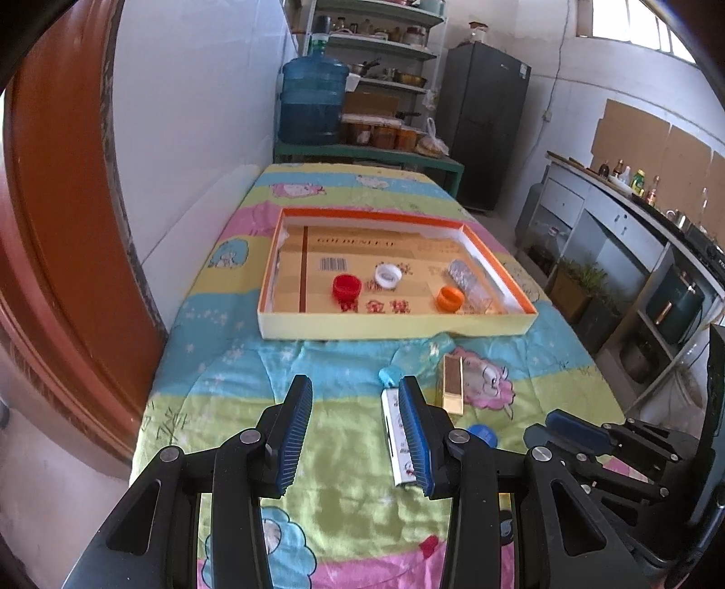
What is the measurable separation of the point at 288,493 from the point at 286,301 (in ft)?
0.617

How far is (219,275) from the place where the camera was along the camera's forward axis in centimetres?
30.7

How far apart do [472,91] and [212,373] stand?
2336 mm

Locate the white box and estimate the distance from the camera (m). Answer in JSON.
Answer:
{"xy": [393, 435], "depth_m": 0.187}

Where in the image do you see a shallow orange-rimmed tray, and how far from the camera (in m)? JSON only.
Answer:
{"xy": [394, 324], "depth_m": 0.252}

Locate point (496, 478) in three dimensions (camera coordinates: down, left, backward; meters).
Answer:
(0.044, -0.037, -0.057)

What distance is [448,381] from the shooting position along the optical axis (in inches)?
8.63

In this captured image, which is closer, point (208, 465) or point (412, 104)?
point (208, 465)

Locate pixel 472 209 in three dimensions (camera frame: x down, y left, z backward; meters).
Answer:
(-0.890, -1.016, -2.200)

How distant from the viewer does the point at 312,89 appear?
830mm

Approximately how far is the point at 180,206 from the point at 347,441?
0.289 metres

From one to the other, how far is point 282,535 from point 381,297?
0.249m

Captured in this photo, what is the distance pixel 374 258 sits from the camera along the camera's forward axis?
1.184ft

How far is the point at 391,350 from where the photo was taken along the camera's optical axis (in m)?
0.258

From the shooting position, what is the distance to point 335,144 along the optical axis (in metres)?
1.003

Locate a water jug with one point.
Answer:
(313, 104)

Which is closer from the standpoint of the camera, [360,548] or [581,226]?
[360,548]

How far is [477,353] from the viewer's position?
0.269 meters

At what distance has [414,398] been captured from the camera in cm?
10.1

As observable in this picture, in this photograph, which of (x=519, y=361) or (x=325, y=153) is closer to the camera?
(x=519, y=361)

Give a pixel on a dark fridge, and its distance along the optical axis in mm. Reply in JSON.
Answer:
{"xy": [490, 123], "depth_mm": 1664}
